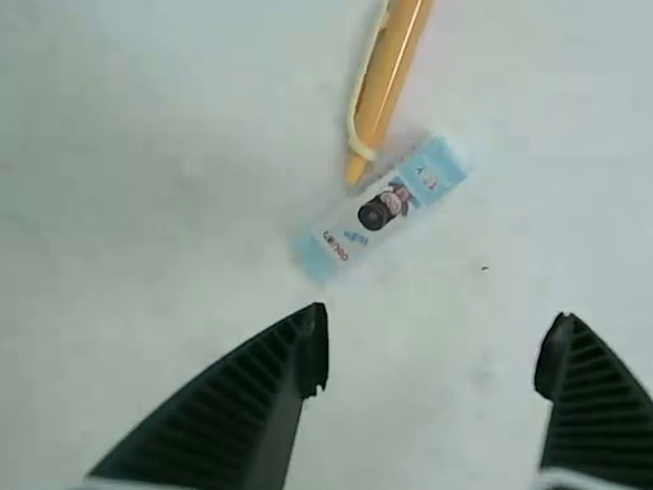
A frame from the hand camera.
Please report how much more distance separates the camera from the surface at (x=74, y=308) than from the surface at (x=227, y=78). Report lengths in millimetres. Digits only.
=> 31
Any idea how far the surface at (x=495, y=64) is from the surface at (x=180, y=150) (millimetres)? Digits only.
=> 110
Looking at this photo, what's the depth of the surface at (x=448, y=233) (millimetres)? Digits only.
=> 203
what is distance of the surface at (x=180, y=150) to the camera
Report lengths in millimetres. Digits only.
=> 200
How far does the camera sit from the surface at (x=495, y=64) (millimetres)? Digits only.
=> 184
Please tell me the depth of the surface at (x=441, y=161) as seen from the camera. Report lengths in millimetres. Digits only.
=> 189
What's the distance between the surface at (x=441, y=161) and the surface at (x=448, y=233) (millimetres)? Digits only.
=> 28
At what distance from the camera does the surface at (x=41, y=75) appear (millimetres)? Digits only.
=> 194
